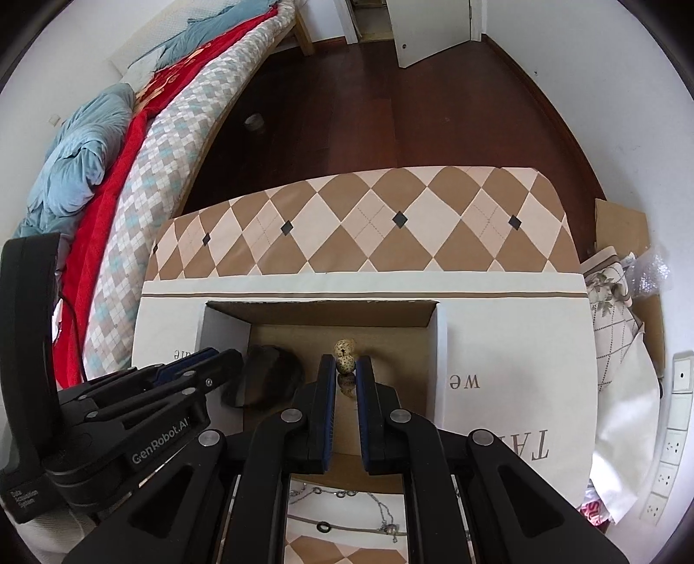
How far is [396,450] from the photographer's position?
6.5 cm

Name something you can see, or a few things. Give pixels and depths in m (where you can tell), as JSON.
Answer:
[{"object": "bead bracelet", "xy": [345, 356]}, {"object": "box", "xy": [321, 313], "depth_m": 0.205}, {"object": "cloth", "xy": [369, 230], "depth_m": 0.258}, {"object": "bed", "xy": [152, 152], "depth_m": 0.424}, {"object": "blurred watch", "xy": [265, 378], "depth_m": 0.226}, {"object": "thin chain", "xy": [338, 495]}]

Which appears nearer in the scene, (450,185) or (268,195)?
(450,185)

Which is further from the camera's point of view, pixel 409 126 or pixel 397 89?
pixel 397 89

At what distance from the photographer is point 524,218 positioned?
0.731 ft

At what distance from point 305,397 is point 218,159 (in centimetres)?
134.1

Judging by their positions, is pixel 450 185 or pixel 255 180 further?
pixel 255 180

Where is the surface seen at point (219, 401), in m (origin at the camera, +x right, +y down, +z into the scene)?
(-0.109, 0.091, 0.201)

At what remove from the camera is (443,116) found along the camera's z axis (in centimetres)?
84.8

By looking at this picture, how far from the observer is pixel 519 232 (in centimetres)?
22.0

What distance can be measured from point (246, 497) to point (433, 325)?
15.1cm

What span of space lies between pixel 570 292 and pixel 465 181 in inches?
6.31

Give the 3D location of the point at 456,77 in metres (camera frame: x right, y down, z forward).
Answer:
(0.556, -1.083, 0.914)

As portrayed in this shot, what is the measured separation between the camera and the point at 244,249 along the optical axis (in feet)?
0.948

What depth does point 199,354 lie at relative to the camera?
172 millimetres

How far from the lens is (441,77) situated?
0.932 metres

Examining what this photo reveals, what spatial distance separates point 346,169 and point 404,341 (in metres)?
0.801

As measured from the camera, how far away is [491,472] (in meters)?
0.047
